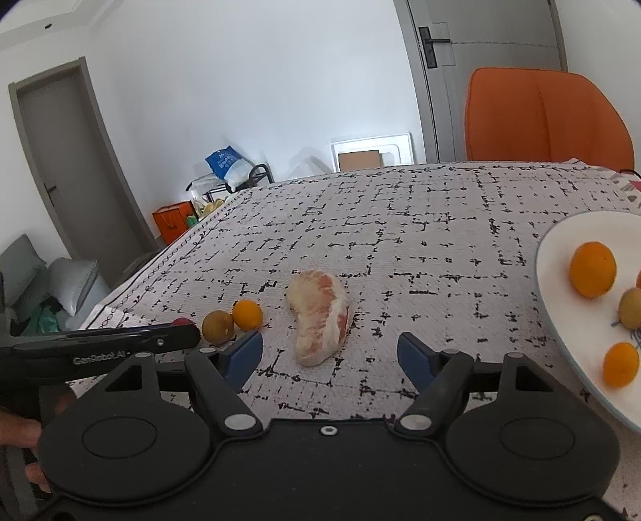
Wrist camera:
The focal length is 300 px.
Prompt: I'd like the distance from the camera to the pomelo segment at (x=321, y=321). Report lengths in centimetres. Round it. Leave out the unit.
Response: 20

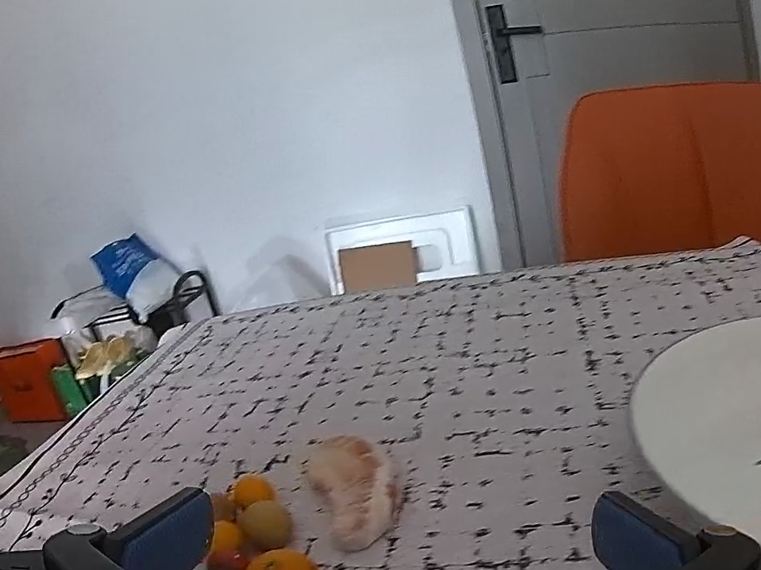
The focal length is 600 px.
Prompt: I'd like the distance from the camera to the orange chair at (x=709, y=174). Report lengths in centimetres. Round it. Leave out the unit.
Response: 76

